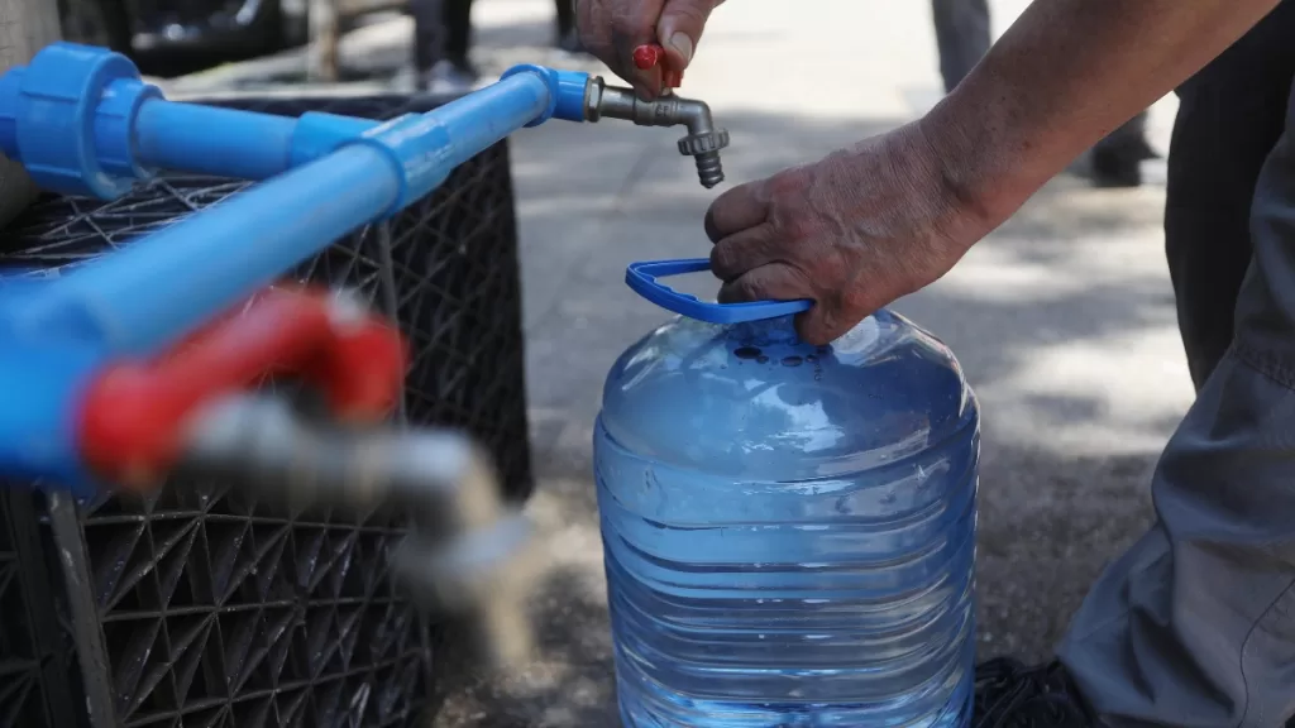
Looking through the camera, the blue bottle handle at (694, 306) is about 103.8 cm away.
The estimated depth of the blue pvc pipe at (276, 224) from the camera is 68.6 cm.
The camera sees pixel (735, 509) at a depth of 120.2 cm.
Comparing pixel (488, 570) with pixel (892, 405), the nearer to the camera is pixel (892, 405).
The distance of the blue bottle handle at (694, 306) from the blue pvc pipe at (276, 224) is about 39.1 cm.
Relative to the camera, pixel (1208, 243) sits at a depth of 132.8 cm.
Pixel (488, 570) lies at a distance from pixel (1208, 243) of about 63.1 cm.
